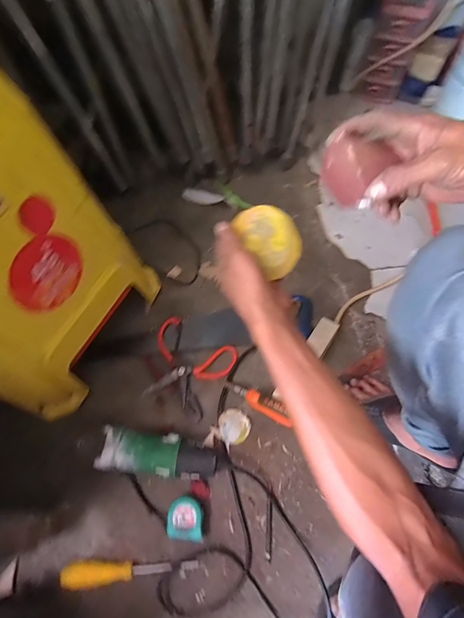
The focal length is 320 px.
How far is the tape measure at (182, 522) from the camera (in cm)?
53.5
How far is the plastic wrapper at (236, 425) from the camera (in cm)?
61.5
